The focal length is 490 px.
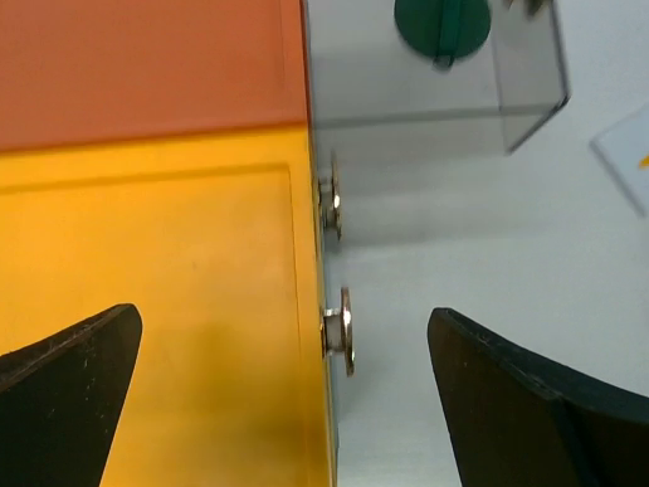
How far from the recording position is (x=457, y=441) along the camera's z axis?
4.88 inches

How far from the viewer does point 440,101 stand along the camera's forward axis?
1.446 ft

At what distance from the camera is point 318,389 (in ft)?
0.591

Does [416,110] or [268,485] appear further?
[416,110]

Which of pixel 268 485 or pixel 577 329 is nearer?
pixel 268 485

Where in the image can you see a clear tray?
[520,101]

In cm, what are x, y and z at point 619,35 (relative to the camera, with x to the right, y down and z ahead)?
(25.7, -18.1, 44.3)

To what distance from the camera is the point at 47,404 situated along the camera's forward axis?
93mm

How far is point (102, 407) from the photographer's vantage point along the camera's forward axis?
0.120 metres

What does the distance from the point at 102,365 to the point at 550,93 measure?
19.9 centimetres

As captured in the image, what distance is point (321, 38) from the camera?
0.456 meters

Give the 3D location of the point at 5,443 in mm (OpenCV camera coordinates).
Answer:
(-55, 34, 80)

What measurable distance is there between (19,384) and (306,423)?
11.4 centimetres

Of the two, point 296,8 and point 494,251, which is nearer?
point 296,8

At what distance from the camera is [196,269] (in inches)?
7.52

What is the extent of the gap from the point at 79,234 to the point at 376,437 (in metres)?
0.294

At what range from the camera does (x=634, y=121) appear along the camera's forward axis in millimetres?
421

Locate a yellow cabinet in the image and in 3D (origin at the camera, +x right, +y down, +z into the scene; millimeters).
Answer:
[157,276], at (-66, 13, 191)

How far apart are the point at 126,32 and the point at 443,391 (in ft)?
0.626
